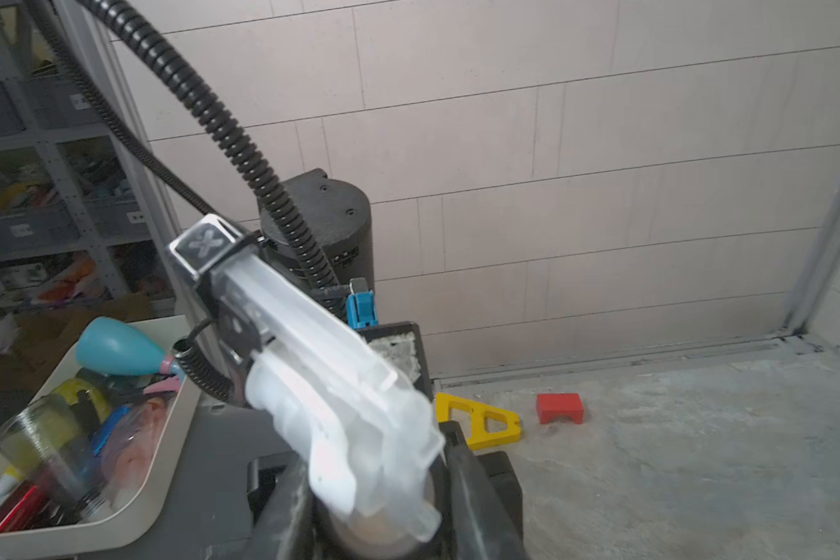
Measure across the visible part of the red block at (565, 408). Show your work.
Actual size ≈ 6.7 cm
Endpoints: (536, 408), (584, 408)
Apparent size = 584 − 536 = 48 px
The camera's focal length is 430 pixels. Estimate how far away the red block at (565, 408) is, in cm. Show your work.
Depth = focal length × actual size / apparent size = 430 × 6.7 / 48 = 60.0 cm
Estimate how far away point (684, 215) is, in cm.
65.5
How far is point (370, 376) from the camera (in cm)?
8.5
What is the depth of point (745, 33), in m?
0.534
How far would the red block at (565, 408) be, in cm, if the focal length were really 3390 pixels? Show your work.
Depth = focal length × actual size / apparent size = 3390 × 6.7 / 48 = 473.2 cm
